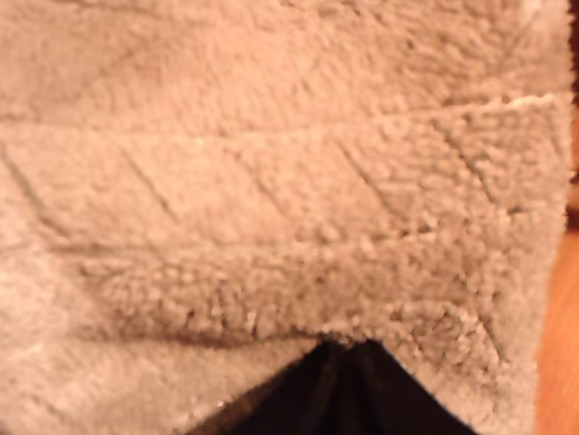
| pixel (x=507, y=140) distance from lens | 12.4cm. |
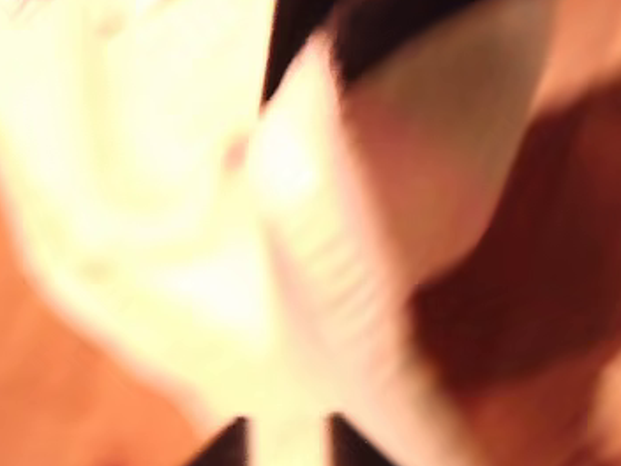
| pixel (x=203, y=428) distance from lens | 28.9cm. |
